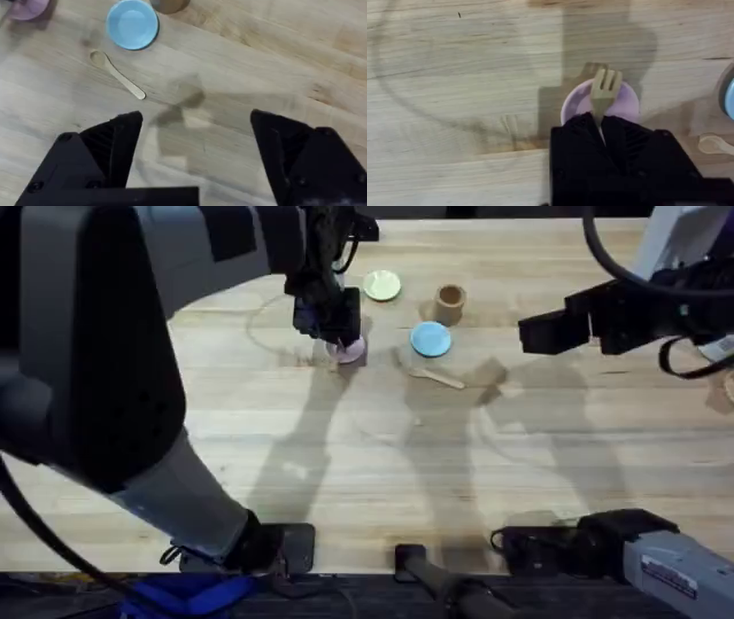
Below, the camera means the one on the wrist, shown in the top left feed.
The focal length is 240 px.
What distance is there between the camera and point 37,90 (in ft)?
1.27

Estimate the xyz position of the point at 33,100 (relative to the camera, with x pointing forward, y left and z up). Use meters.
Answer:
(0.389, 0.235, 0.005)

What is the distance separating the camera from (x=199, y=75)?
1.268ft

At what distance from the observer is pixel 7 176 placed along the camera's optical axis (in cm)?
39.0

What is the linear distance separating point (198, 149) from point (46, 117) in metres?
0.25

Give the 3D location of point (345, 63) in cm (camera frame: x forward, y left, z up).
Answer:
(38.5, -26.7, 6.6)

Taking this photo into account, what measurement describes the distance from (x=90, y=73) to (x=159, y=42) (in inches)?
4.70

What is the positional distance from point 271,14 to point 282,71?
9.5 cm

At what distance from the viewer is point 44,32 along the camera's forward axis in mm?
388

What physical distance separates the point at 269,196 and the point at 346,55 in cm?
26.6

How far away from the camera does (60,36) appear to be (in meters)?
0.39

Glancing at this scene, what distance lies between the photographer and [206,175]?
0.39 metres

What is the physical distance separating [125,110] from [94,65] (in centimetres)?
8.7

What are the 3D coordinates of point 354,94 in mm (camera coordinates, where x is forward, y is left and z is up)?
(385, -282, 14)

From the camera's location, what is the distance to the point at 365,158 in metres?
0.39

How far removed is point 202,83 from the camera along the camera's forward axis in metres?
0.39

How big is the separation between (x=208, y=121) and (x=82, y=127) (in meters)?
0.20

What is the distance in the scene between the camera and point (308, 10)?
38.5 centimetres
